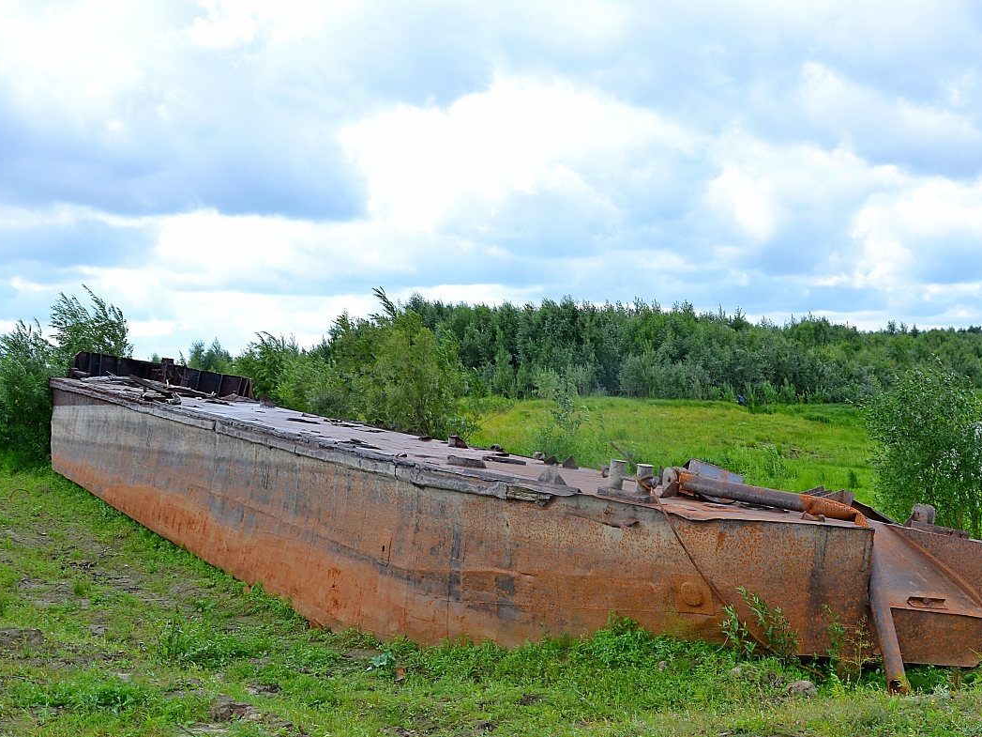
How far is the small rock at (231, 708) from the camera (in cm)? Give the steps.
Endpoints: (208, 709), (254, 709)
Actual span: about 29.9 cm
Span in the image = 254 - 208 = 46 px
Focal length: about 870 px
Depth = focal length * actual span / span in the image = 870 * 29.9 / 46 = 565.5 cm
